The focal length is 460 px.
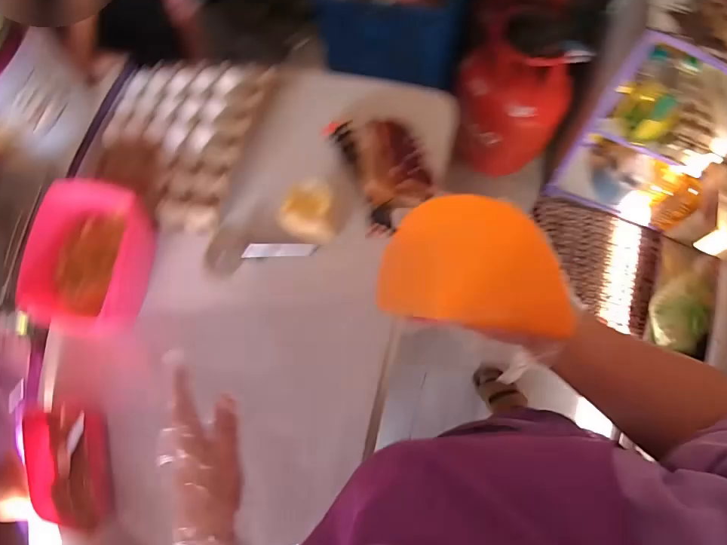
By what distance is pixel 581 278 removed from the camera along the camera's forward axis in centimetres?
128.7

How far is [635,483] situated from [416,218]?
266 millimetres

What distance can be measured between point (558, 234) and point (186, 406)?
4.161 ft

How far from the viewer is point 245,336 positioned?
23.87 inches

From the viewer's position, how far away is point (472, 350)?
124.6 centimetres

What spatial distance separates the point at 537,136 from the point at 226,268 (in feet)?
2.854

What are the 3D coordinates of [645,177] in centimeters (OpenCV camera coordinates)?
(76.4, -28.9, 109.8)

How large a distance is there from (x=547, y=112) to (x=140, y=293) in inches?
37.97

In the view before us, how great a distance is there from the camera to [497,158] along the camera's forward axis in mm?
1231

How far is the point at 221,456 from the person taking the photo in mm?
320

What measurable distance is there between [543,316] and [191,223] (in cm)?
51.3

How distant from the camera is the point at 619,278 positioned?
126.1 cm

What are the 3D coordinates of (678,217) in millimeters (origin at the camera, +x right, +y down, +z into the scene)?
(931, -194, 1157)

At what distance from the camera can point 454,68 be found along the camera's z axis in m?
1.073

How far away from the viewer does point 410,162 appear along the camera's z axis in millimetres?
641

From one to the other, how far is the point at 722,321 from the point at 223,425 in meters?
1.034

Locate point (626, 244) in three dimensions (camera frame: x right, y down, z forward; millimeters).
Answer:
(822, -106, 1293)

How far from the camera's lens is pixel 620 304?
4.089 ft
